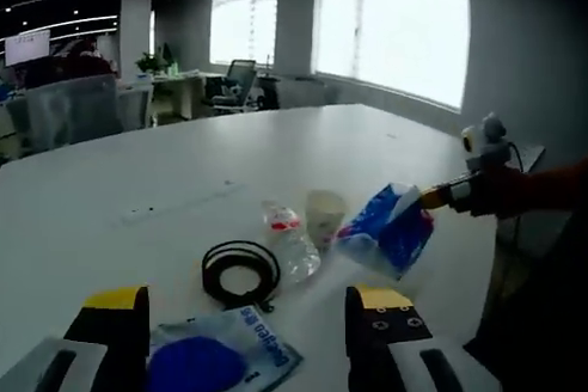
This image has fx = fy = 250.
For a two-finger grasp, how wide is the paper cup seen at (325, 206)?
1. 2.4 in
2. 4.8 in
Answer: 1. 2.4 in
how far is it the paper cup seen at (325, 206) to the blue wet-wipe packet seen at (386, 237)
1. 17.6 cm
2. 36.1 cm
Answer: 1. 17.6 cm
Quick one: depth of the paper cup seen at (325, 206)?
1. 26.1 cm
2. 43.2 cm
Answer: 2. 43.2 cm
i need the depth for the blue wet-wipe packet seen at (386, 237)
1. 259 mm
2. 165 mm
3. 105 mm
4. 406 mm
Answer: 1. 259 mm
